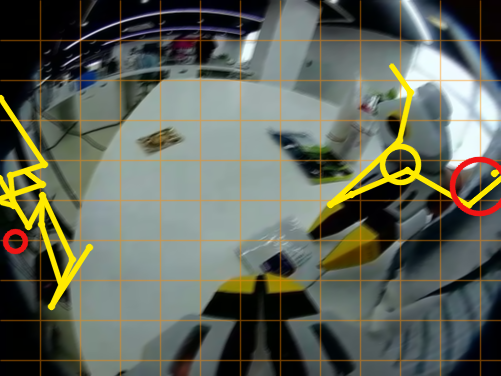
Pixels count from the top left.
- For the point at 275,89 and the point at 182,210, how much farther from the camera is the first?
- About 26 in.
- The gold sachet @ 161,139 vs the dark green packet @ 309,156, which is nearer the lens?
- The gold sachet.
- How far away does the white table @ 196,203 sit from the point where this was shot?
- About 6 in.
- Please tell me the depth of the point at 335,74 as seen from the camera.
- About 84 in.
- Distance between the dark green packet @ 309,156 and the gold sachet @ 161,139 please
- About 10 in.
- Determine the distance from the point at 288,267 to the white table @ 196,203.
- About 4 in.
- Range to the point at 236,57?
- About 136 in.
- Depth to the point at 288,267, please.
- About 5 in.
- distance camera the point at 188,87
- About 19 in.
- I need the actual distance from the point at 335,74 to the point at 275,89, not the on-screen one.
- About 97 in.
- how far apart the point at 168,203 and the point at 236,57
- About 208 in.
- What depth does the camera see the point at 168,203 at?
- About 6 in.
